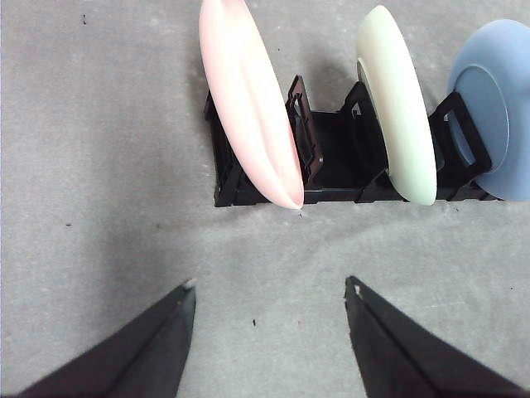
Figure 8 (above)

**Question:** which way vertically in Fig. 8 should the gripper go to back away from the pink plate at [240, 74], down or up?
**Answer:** Down.

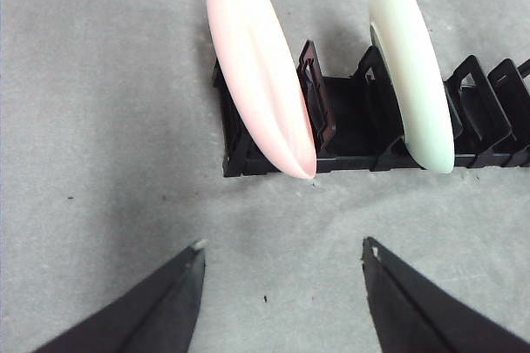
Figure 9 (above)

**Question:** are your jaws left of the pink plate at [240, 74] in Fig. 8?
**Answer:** No.

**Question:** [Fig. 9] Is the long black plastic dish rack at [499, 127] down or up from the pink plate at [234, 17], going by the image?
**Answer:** Down.

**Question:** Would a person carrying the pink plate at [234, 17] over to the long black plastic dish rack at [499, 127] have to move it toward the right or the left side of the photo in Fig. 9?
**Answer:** Right.

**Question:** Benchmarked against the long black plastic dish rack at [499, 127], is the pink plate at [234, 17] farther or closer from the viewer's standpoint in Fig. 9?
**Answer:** Closer.

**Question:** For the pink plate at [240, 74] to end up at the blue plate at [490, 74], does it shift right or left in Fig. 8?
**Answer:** Right.

